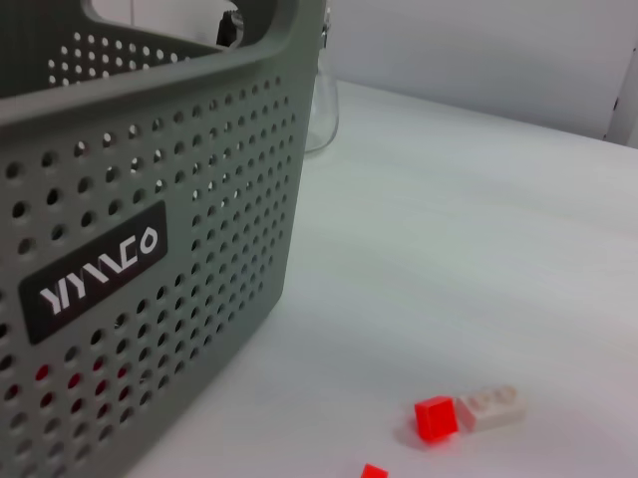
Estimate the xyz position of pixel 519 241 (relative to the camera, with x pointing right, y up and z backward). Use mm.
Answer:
(159, 1, -467)

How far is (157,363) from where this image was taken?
226mm

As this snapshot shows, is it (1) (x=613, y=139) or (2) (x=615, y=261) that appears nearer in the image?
(2) (x=615, y=261)

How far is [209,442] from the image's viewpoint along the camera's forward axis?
26.2cm

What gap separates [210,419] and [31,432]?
4.13 inches

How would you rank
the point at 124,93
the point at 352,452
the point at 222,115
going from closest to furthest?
the point at 124,93
the point at 222,115
the point at 352,452

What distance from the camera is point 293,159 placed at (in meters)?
0.294

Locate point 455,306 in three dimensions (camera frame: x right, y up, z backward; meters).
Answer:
(0.089, -0.039, -0.378)

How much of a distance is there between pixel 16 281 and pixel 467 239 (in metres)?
0.362

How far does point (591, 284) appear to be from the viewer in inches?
16.56

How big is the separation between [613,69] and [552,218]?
1.108 feet

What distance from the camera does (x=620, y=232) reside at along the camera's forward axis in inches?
19.79

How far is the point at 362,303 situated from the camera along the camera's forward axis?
1.211ft

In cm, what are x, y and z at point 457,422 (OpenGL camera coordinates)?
(6.8, -8.5, -28.8)

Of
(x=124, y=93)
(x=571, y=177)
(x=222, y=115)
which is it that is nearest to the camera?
(x=124, y=93)

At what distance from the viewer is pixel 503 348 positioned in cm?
34.6

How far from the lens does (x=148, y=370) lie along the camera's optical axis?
0.224 metres

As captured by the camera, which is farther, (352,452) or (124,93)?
(352,452)

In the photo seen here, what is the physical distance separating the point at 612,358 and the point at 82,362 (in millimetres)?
291

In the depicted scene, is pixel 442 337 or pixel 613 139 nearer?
pixel 442 337

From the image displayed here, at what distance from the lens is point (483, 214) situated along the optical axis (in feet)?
1.660

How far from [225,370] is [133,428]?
7.9cm

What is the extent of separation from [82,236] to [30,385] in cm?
4.4
